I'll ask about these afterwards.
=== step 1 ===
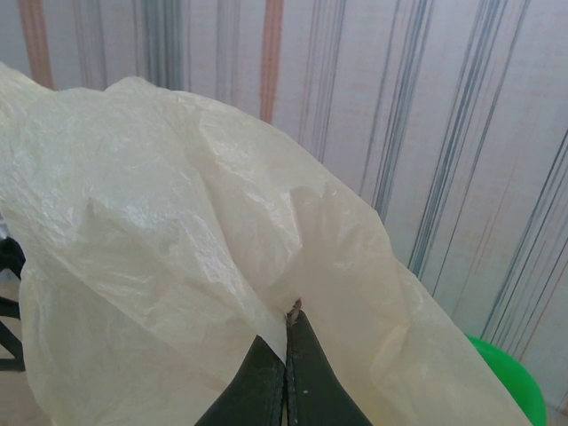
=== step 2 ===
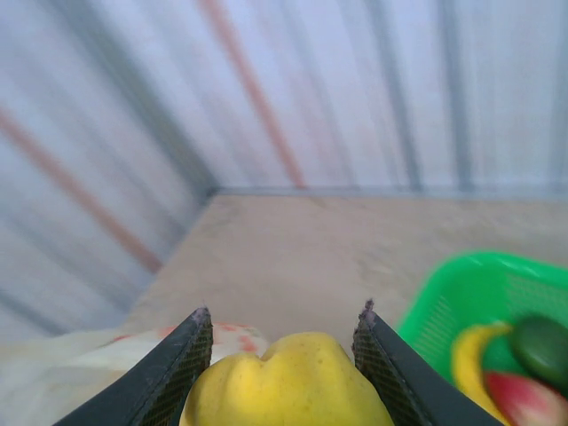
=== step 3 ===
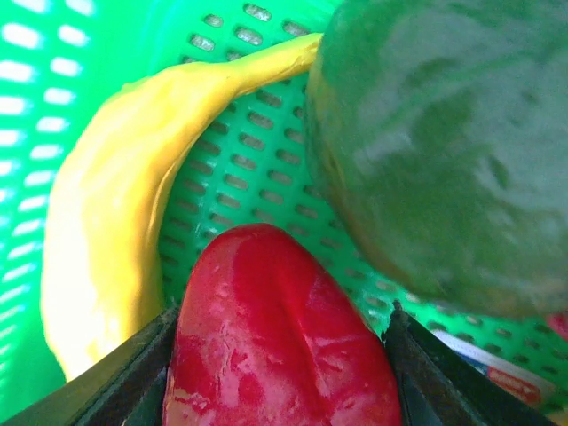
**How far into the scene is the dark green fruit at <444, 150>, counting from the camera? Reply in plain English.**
Approximately 5.3 cm.

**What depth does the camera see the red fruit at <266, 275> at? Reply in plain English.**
Close to 8.0 cm.

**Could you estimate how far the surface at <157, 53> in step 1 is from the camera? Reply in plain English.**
That's 79.9 cm.

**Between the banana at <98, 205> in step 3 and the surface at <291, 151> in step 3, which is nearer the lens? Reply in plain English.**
The closer one is the banana at <98, 205> in step 3.

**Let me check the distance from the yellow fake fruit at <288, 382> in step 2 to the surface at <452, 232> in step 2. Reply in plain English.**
Somewhere around 54.1 cm.

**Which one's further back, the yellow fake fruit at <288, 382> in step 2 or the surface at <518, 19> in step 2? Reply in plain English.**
The surface at <518, 19> in step 2, it's more distant.

